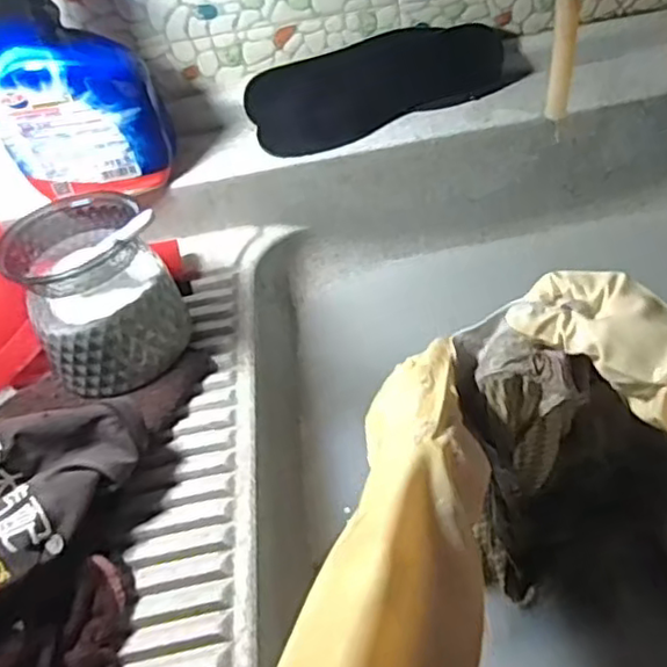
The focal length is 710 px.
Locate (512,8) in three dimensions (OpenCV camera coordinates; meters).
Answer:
(0.166, -0.304, 0.610)

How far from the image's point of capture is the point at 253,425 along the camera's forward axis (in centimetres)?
56.3

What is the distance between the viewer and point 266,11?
0.595 metres

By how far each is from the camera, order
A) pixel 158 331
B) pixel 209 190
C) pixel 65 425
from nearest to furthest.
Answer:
1. pixel 65 425
2. pixel 158 331
3. pixel 209 190

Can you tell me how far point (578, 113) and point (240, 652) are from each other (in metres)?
0.497

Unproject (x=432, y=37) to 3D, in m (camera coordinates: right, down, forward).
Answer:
(0.090, -0.274, 0.617)

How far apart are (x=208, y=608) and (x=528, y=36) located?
53.7 centimetres

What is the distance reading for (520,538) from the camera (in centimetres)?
55.5

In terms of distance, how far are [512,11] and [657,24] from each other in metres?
0.143

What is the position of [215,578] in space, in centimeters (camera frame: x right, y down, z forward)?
(-7.1, 14.9, 49.6)

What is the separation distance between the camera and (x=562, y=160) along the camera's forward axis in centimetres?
65.3

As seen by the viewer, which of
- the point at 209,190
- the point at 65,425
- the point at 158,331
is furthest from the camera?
the point at 209,190

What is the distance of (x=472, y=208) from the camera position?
69.6 centimetres

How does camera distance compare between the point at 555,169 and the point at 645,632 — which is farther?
the point at 555,169

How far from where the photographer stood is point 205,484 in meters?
0.533

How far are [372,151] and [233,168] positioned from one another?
0.126 m

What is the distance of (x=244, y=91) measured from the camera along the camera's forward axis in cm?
65.2

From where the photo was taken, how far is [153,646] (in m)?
0.477

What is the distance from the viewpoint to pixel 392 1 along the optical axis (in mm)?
594

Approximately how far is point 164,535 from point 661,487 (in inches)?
14.00

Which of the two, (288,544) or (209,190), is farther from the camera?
(209,190)

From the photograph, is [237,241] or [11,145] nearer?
[11,145]

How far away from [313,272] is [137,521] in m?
0.293
